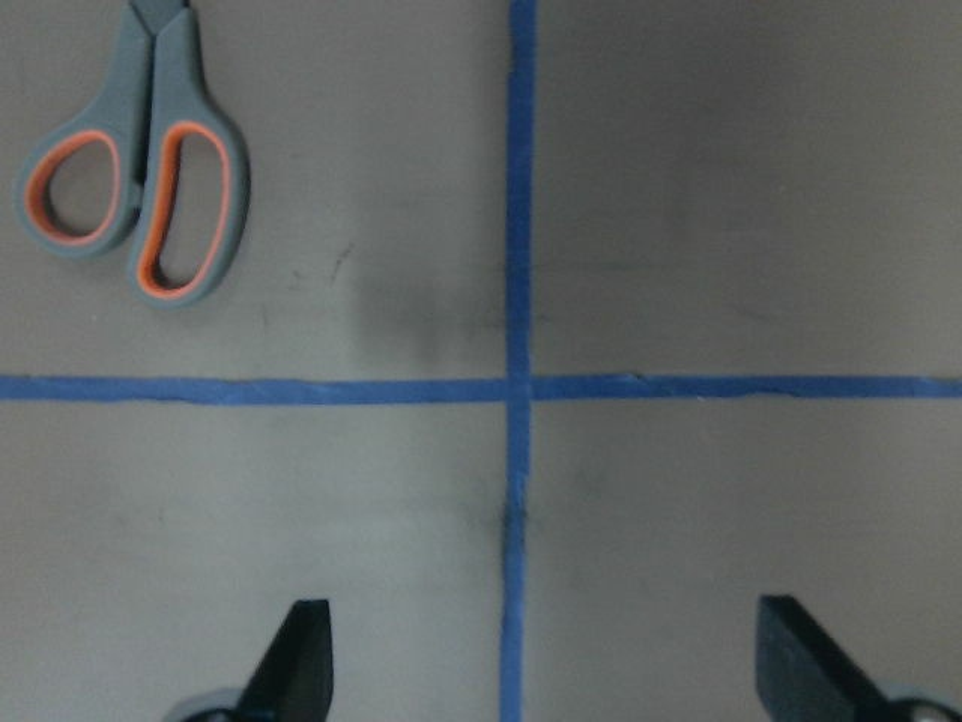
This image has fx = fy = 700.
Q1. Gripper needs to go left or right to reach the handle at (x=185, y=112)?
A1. Left, I think.

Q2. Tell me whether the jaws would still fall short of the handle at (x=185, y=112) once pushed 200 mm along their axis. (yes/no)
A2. no

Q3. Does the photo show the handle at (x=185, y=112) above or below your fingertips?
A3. The handle at (x=185, y=112) appears above the fingertips in the photo.

